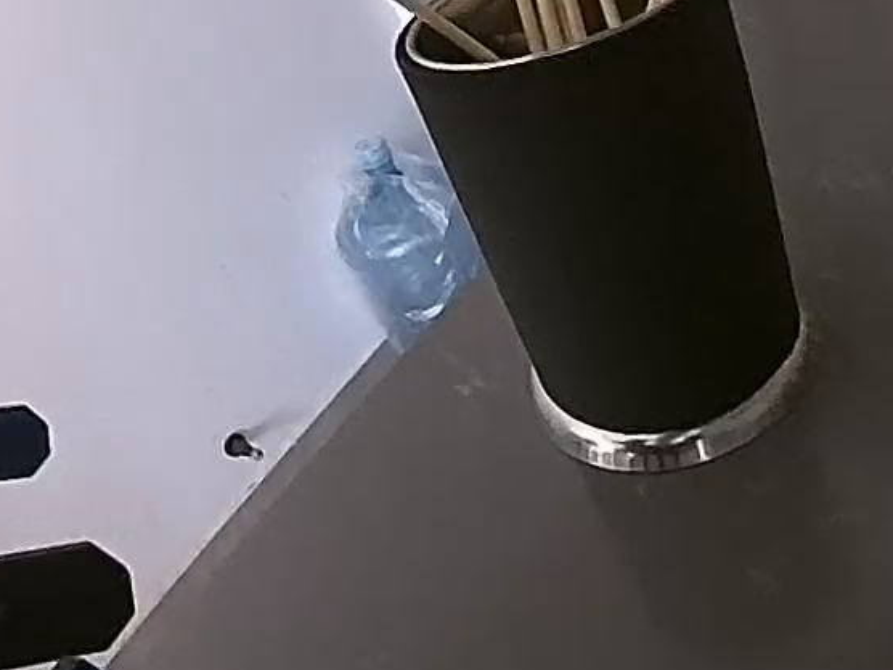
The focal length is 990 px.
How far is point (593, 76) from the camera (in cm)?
26.4
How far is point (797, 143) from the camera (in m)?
0.482
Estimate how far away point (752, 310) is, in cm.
33.7
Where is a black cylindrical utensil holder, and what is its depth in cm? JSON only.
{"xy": [606, 169], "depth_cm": 28.4}
